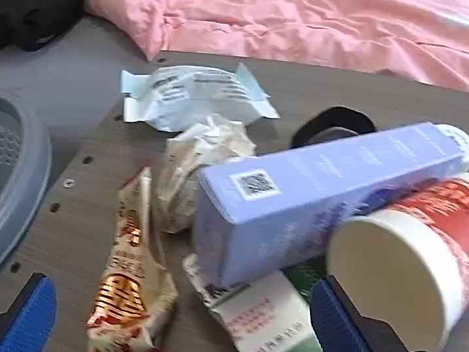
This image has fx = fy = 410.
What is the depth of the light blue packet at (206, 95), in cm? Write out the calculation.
True size ~ 10.5 cm
Opposite edges: (123, 103), (264, 91)
Size in the image = sqrt((264 - 123)**2 + (103 - 91)**2) = 142 px
Depth = focal length * true size / size in the image = 410 * 10.5 / 142 = 30.3 cm
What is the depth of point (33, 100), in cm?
63.7
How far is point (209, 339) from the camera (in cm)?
18.9
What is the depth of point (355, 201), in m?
0.16
